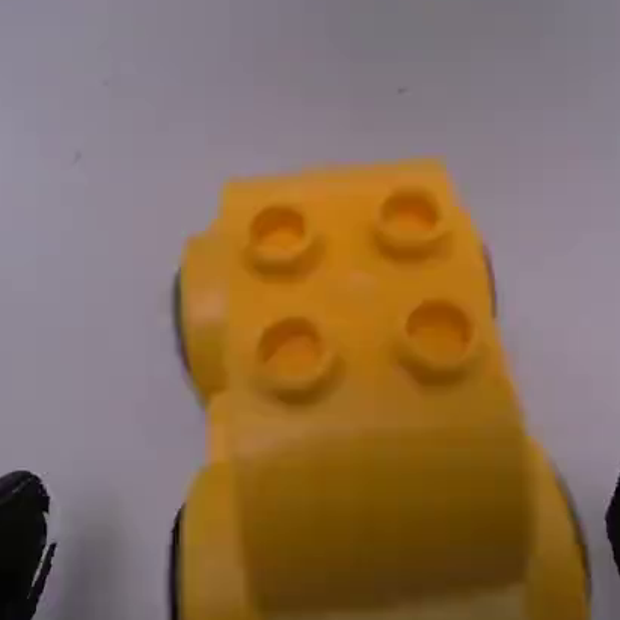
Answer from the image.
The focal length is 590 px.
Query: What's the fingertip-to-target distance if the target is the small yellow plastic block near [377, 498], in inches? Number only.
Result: 0.8
